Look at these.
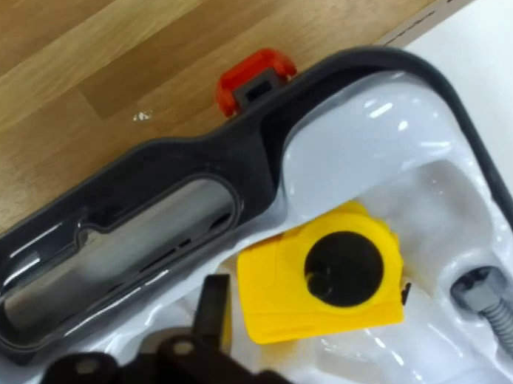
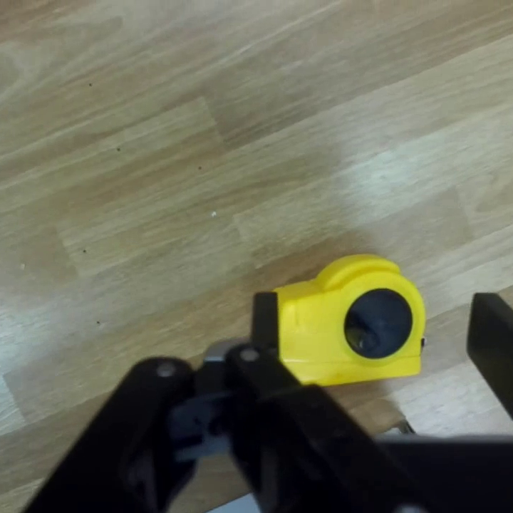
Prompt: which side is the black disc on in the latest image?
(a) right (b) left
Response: a

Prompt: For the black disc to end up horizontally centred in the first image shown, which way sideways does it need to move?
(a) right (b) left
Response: b

